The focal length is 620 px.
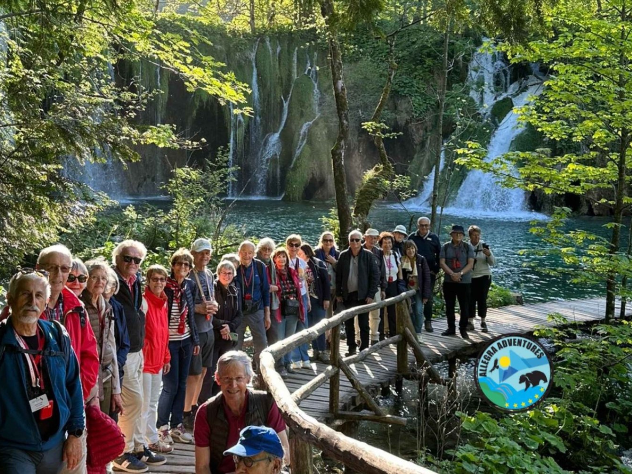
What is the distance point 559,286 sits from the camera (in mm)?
15876

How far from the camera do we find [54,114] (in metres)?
5.71

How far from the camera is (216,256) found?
12716mm

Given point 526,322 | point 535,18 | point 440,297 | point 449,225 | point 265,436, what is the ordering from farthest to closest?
1. point 449,225
2. point 440,297
3. point 526,322
4. point 535,18
5. point 265,436

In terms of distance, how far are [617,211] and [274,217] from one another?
14406 mm

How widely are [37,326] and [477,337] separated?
7846 millimetres

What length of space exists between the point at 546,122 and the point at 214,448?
6.94m

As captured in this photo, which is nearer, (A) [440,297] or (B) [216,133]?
(A) [440,297]

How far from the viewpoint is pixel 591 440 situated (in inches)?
261

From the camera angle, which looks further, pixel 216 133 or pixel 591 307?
pixel 216 133

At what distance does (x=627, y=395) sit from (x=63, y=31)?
25.4ft

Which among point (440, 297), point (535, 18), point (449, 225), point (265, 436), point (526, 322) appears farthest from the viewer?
point (449, 225)

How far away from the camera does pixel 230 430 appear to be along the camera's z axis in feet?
10.7

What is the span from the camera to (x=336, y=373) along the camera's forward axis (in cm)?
616

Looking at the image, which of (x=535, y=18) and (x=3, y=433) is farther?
(x=535, y=18)

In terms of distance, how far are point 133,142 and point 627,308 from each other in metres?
10.4

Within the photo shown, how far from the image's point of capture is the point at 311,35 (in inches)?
1095

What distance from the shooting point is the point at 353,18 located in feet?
17.0

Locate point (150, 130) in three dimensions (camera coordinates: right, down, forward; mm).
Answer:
(-1824, -1172, 6770)

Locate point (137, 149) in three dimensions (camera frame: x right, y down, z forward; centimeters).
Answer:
(-761, -372, 2615)

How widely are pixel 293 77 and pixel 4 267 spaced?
901 inches

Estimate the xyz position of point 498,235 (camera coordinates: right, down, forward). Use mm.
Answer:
(6032, -46, 20577)

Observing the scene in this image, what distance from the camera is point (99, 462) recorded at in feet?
10.6
